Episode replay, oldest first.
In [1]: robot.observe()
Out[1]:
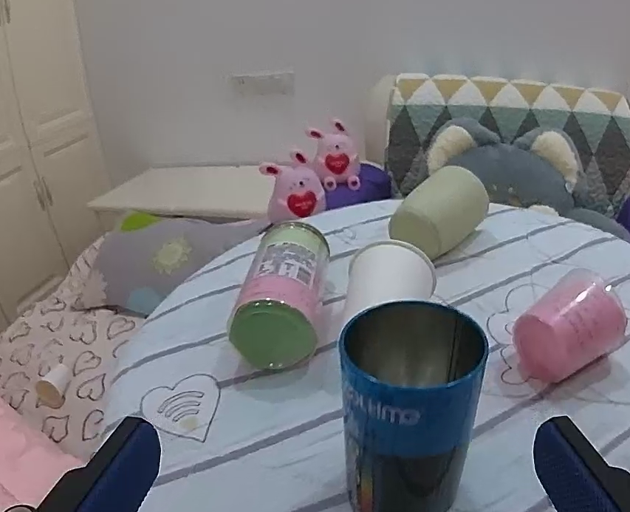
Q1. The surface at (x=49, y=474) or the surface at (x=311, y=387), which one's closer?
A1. the surface at (x=311, y=387)

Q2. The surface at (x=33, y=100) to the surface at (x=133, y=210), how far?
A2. roughly 0.77 meters

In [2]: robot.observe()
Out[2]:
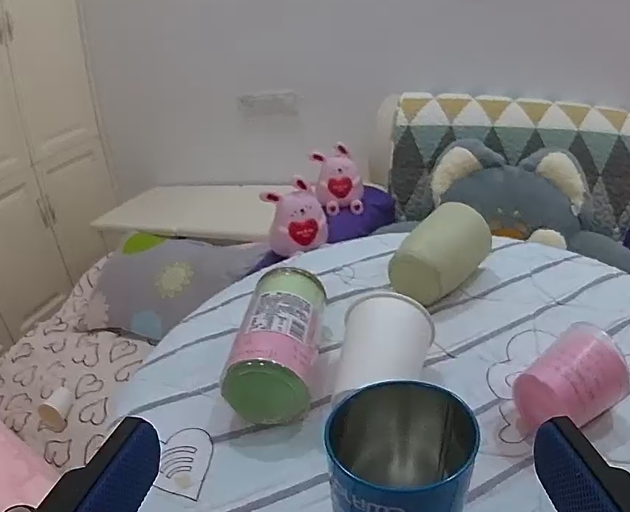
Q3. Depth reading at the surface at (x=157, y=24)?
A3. roughly 1.51 meters

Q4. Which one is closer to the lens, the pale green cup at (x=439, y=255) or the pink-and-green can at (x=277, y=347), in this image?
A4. the pink-and-green can

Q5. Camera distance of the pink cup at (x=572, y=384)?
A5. roughly 0.25 meters

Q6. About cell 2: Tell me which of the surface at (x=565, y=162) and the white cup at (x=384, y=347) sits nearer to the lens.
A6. the white cup at (x=384, y=347)

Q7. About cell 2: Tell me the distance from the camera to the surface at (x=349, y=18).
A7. roughly 1.23 meters

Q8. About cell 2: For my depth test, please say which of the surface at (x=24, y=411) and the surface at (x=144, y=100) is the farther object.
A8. the surface at (x=144, y=100)

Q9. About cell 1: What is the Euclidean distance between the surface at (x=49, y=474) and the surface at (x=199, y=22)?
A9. roughly 1.48 meters

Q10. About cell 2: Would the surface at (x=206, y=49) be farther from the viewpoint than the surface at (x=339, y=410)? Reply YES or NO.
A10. YES

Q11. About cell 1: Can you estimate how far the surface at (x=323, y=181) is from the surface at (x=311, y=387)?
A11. roughly 0.79 meters

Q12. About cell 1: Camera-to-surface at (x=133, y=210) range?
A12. roughly 1.47 meters

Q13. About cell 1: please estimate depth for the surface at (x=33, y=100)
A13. roughly 1.58 meters

